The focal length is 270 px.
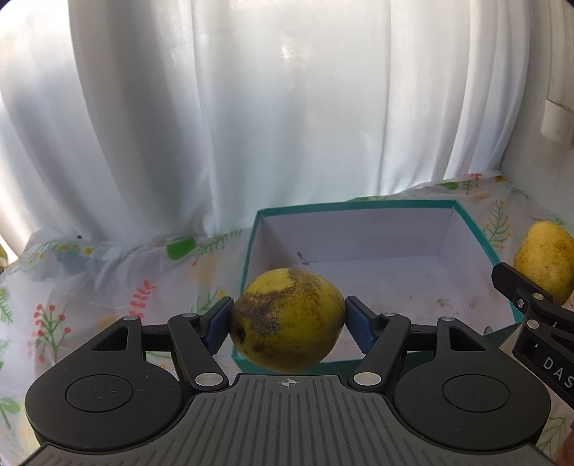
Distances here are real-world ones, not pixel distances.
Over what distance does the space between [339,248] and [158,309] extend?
0.294 meters

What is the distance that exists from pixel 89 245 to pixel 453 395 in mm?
543

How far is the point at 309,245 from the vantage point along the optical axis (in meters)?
0.393

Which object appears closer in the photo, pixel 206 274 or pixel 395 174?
pixel 206 274

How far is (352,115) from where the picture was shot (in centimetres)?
40.1

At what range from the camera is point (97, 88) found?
24.5 centimetres

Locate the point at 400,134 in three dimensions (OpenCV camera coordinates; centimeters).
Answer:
(21.2, -19.0, 44.3)

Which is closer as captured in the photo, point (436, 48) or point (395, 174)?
point (436, 48)

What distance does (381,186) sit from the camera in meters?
0.524

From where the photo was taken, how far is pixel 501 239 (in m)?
0.392

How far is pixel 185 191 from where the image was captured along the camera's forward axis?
1.376ft

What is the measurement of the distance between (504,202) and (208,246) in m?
0.653

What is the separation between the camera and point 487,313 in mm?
249

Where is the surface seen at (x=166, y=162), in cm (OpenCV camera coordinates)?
(-18.5, -11.3, 37.3)

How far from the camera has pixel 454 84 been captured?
36.9cm

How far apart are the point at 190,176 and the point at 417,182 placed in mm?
466

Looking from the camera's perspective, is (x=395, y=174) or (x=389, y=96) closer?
(x=389, y=96)

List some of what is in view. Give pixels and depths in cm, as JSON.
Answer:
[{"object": "floral tablecloth", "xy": [90, 287], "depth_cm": 36.5}, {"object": "open box", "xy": [477, 229], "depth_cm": 27.9}, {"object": "speckled yellow fruit", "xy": [287, 323], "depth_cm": 11.2}, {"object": "white curtain", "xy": [251, 118], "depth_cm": 36.1}]
